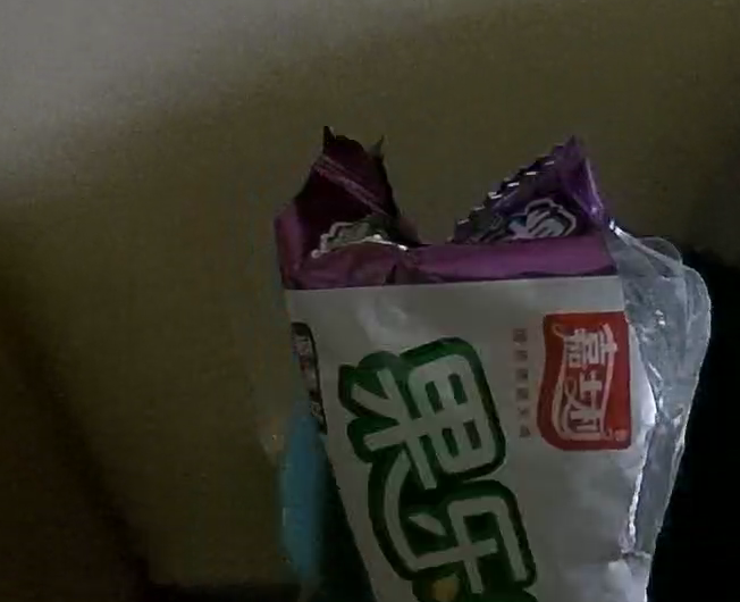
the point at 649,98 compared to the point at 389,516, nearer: The point at 389,516
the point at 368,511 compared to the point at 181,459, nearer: The point at 368,511
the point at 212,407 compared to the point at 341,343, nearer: The point at 341,343
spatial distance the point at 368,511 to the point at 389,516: 3mm
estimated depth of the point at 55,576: 746mm
